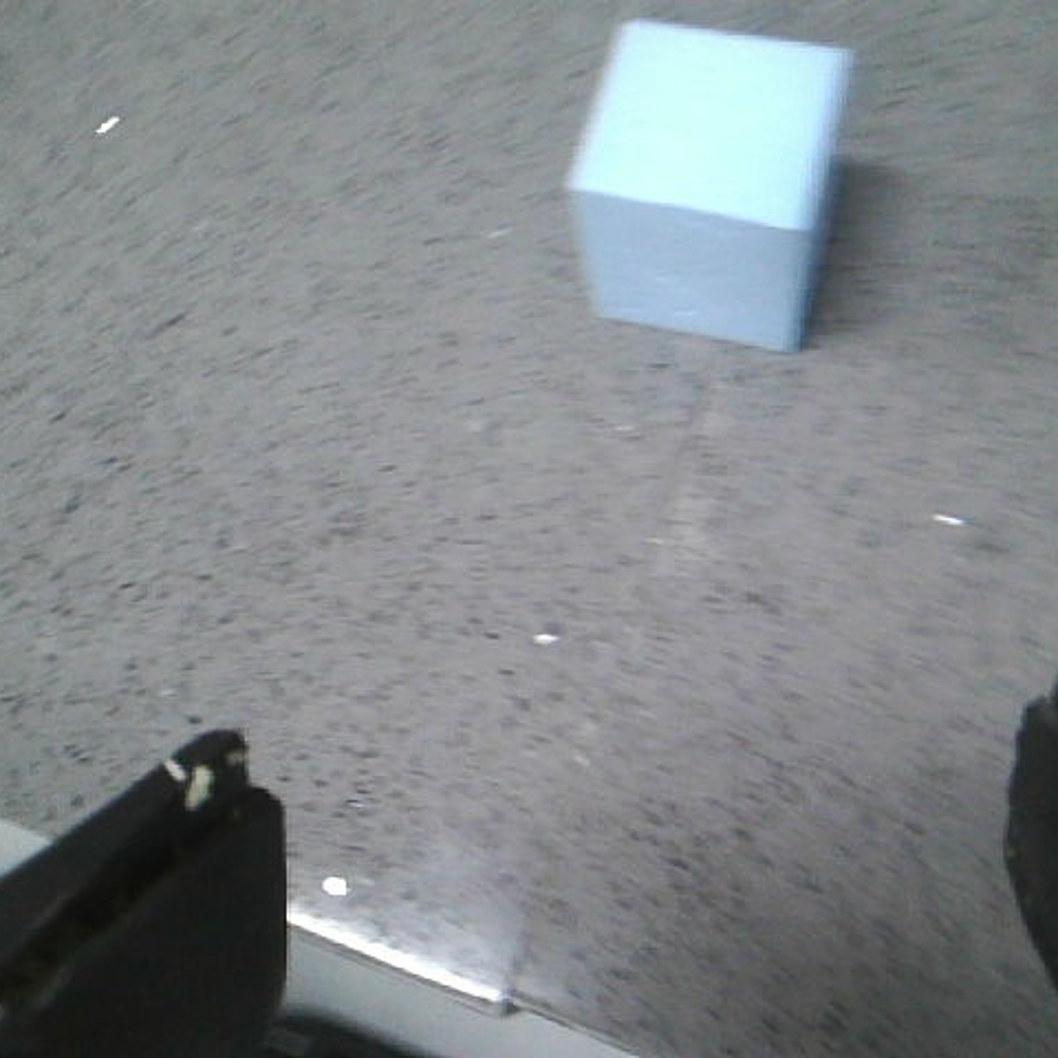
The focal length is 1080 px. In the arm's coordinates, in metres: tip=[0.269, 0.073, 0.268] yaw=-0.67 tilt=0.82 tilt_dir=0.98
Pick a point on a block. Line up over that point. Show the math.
Block: at (702, 177)
Spot straight below the gripper: (703, 935)
Gap right in the image ≈ 0.012 m
Gap up in the image ≈ 0.172 m
Image right, in the arm's axes = (cos(yaw), sin(yaw)) = (cos(-0.67), sin(-0.67)) = (0.784, -0.621)
Image up, in the arm's axes = (-sin(yaw), cos(yaw)) = (0.621, 0.784)
Move = gap right * image right + gap up * image up = 0.012 * (0.784, -0.621) + 0.172 * (0.621, 0.784) = (0.116, 0.127) m
Goal = tip + move = (0.269, 0.073) + (0.116, 0.127) = (0.385, 0.200) m
Distance to move = sqrt(0.116^2 + 0.127^2) = 0.172 m
Lined up before the move (within 0.02 m)? 0.172 >= 0.02, so no
